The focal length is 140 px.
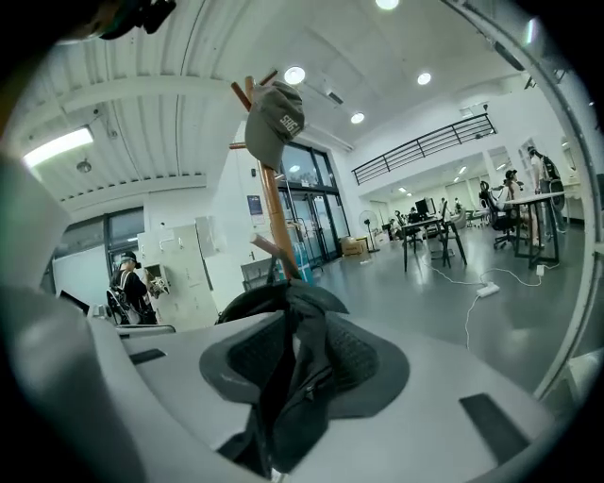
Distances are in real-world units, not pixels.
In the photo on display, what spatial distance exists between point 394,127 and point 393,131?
0.590 ft

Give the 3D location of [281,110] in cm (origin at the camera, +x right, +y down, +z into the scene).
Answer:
(-4.7, -27.6, 23.5)

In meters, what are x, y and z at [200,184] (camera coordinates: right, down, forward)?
(-1.986, -1.113, 2.274)

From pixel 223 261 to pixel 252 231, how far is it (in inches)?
37.31

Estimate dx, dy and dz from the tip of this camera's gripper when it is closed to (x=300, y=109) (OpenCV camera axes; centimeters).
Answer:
(-0.1, -34.6, 14.2)

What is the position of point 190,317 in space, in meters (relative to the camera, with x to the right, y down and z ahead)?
(-1.669, 1.102, 1.617)

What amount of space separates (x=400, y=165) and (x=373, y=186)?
135.4 centimetres

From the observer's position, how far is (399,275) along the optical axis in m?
2.016

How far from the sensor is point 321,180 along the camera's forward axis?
5104 mm

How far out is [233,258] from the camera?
224.3 centimetres

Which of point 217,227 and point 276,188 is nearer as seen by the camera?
point 276,188

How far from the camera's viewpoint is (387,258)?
3.246 meters

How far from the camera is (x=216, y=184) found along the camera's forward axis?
2342 millimetres

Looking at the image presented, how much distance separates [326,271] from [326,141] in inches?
202.88

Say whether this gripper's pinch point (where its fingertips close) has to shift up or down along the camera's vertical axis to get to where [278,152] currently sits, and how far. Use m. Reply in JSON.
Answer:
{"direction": "up", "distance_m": 0.254}

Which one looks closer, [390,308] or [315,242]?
[390,308]

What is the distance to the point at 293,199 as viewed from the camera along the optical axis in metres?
4.155

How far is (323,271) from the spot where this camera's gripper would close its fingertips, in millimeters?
3727

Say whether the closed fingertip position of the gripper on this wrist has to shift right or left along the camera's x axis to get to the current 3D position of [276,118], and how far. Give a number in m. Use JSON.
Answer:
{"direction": "left", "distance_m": 0.052}

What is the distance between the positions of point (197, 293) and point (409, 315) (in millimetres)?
2654

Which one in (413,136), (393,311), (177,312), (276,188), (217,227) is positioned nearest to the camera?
(276,188)

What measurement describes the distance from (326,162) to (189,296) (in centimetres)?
625.4

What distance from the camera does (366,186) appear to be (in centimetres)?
553.1

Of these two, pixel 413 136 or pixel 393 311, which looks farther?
pixel 413 136

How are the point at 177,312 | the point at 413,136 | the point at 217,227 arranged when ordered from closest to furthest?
the point at 177,312, the point at 217,227, the point at 413,136

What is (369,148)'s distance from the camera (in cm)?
510.9

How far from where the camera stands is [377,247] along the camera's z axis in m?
4.807
